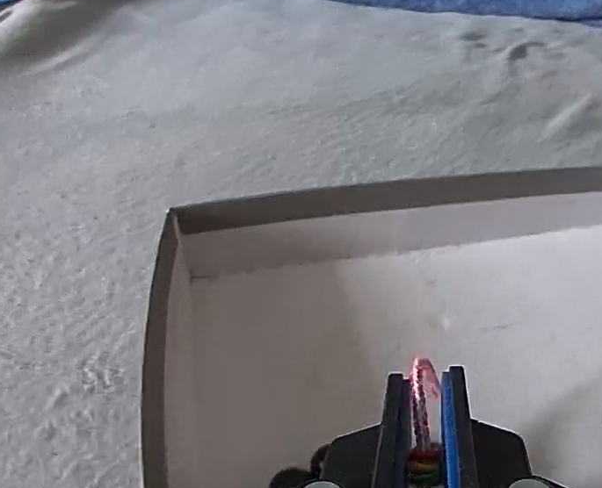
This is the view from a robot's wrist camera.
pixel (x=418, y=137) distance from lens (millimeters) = 357
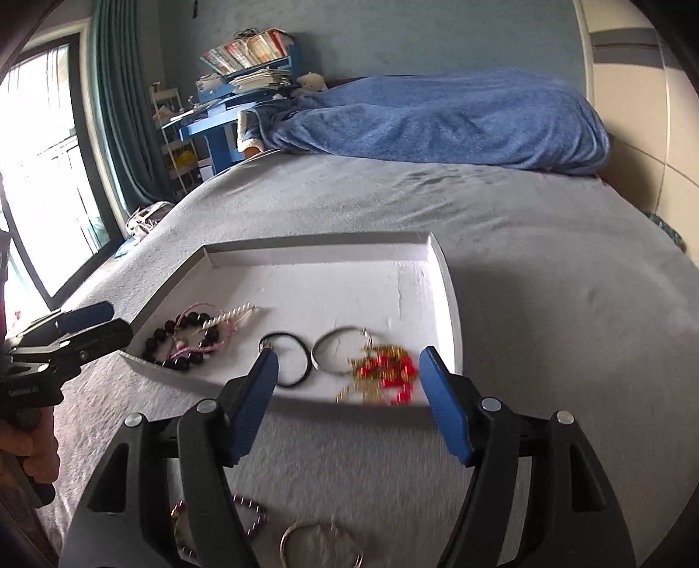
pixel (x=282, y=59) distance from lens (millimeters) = 1145
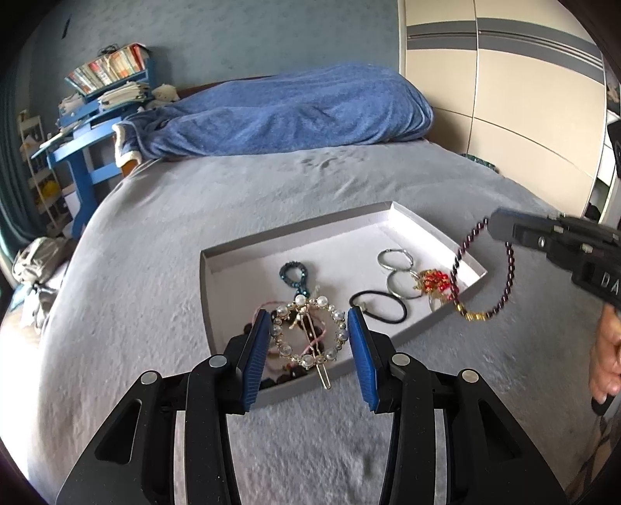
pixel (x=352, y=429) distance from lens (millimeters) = 147
